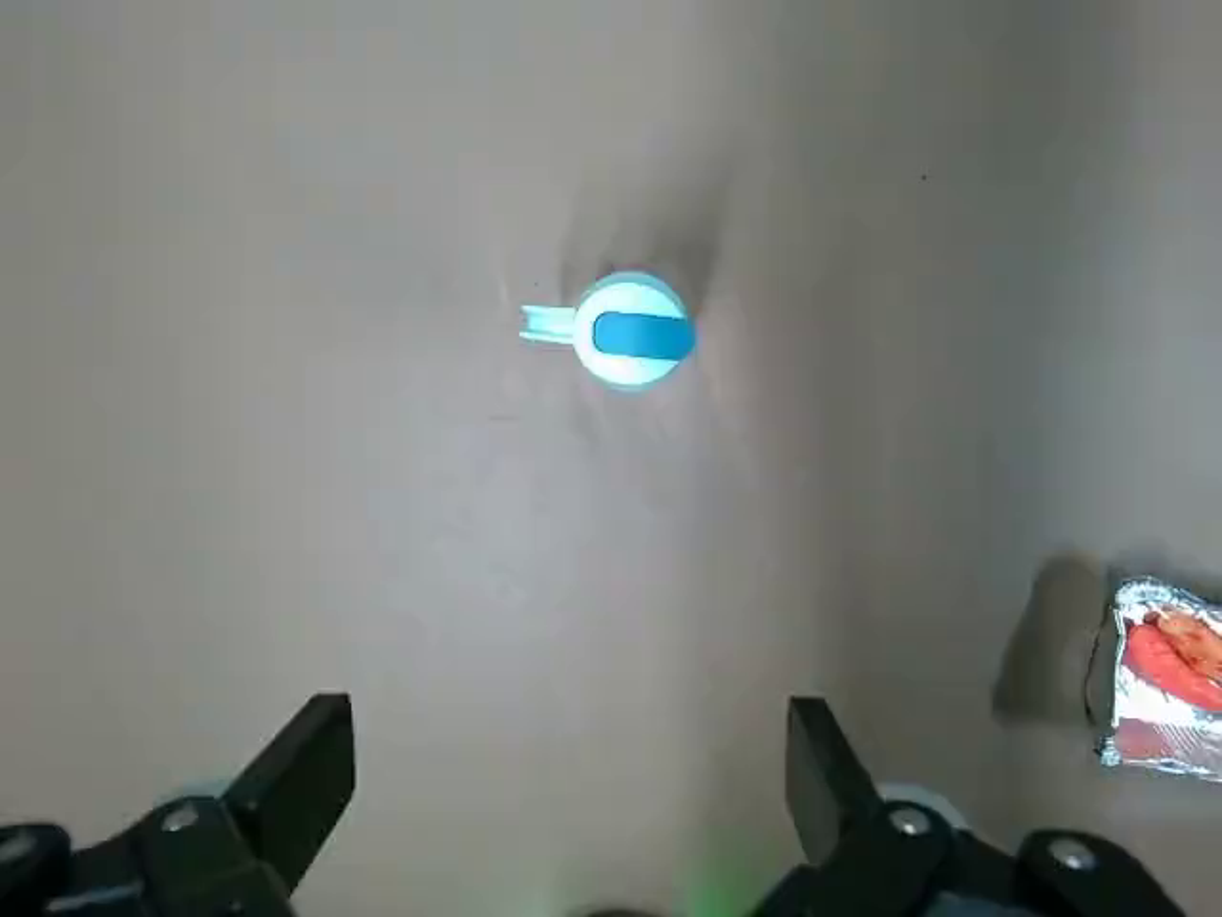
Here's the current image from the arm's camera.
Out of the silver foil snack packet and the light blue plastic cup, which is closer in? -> the light blue plastic cup
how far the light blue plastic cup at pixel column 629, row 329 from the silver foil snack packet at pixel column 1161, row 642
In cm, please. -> ~53.5 cm
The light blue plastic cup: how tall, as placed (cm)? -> ~19.4 cm
